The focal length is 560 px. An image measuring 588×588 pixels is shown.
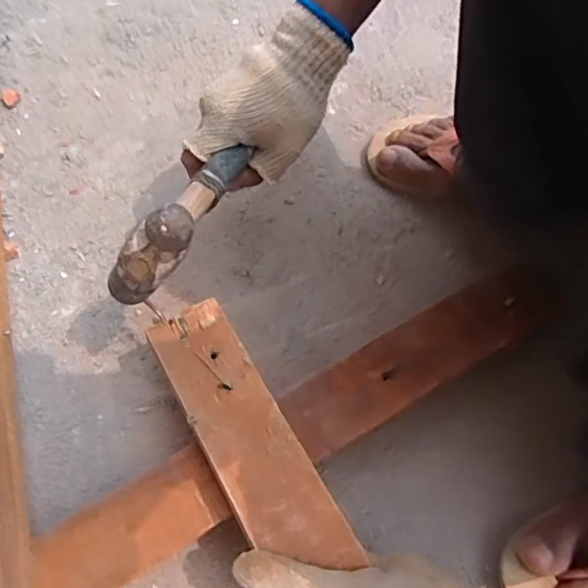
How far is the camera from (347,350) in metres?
0.478

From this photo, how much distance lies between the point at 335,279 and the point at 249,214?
0.101 metres

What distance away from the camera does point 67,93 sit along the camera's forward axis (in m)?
0.560

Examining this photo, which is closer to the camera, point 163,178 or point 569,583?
point 569,583

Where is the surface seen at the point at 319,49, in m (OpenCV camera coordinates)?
(0.015, -0.168, 0.386)

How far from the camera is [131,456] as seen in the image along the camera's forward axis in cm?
42.2

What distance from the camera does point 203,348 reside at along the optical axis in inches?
15.55

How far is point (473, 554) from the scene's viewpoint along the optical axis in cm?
43.2

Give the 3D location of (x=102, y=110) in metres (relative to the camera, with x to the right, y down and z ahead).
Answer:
(-0.202, -0.194, 0.554)

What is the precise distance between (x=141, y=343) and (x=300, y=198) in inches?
8.02

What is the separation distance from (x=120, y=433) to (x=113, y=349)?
0.070 metres

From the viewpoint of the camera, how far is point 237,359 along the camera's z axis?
0.396 m

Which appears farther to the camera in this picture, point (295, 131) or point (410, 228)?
point (410, 228)

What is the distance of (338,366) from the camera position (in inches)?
17.14

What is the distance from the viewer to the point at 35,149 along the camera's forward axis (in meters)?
0.530

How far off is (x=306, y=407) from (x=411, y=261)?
0.569 ft

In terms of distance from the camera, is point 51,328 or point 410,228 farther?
point 410,228

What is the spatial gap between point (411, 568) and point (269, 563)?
0.084 meters

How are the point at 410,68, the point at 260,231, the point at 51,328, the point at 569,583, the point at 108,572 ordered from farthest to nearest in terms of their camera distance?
the point at 410,68 → the point at 260,231 → the point at 51,328 → the point at 569,583 → the point at 108,572

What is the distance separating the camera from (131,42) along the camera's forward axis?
0.603m

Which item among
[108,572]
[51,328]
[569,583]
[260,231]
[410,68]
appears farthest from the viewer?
[410,68]

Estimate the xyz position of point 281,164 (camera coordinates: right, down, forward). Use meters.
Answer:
(-0.011, -0.095, 0.409)

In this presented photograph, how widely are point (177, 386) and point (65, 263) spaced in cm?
18.6
